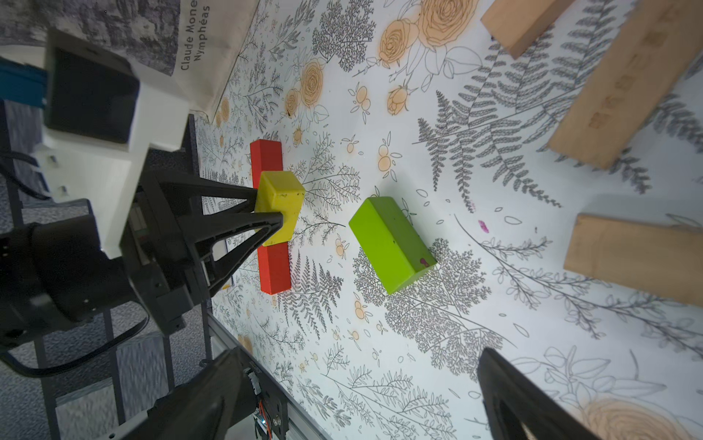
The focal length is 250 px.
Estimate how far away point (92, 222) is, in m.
0.142
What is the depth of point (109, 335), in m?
0.511
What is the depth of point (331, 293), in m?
0.268
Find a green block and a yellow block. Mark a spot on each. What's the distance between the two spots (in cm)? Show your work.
Green block: pixel (392, 244), depth ≈ 16.7 cm
Yellow block: pixel (281, 205), depth ≈ 21.0 cm
Difference in the image plane ≈ 9.2 cm
Depth difference = 21.0 - 16.7 = 4.3 cm
Total distance = √(difference in the image plane² + depth difference²) = √(9.2² + 4.3²) = 10.2 cm
